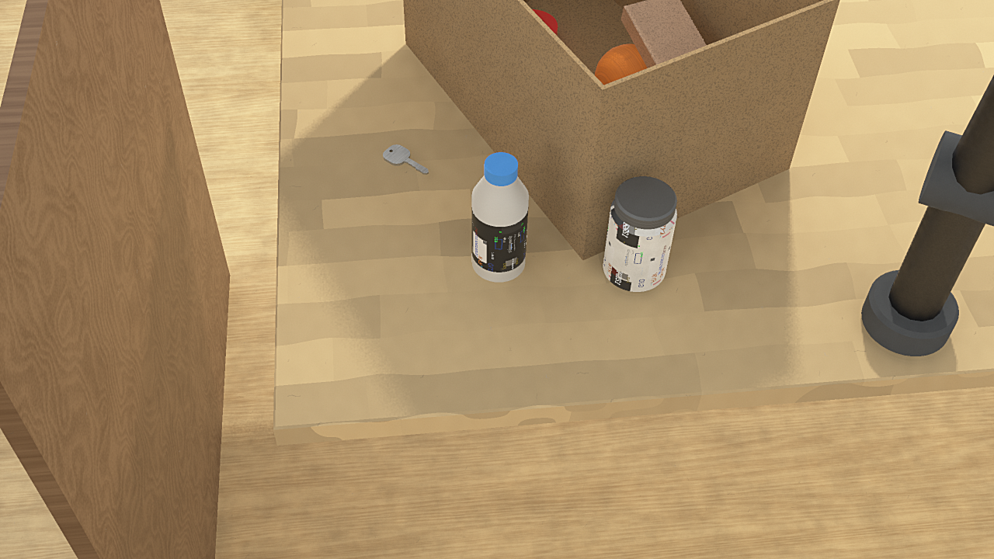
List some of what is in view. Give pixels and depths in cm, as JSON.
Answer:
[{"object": "key", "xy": [401, 157], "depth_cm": 120.9}, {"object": "jar", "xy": [640, 234], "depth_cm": 103.4}]

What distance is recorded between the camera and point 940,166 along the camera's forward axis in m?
0.912

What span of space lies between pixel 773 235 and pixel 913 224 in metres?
0.147

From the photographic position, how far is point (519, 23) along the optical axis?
1.048 meters

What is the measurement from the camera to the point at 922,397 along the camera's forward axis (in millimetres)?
1953

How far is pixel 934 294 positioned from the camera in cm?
101.2

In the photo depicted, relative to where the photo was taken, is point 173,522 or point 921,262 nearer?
point 921,262

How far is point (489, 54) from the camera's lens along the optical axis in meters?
1.134

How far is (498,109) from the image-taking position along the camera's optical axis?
116.8 cm

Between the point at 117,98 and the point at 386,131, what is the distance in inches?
13.39

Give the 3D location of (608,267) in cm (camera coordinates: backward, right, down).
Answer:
(-109.4, 10.6, -1.1)

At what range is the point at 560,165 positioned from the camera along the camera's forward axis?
1.088 meters

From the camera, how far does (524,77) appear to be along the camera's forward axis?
42.62 inches

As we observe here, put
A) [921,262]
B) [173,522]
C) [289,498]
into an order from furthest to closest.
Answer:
[289,498] → [173,522] → [921,262]

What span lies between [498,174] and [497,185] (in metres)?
0.013

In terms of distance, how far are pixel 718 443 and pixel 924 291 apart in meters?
0.914

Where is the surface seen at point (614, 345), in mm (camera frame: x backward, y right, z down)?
(-1062, 109, 61)

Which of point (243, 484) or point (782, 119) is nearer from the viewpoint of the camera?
point (782, 119)
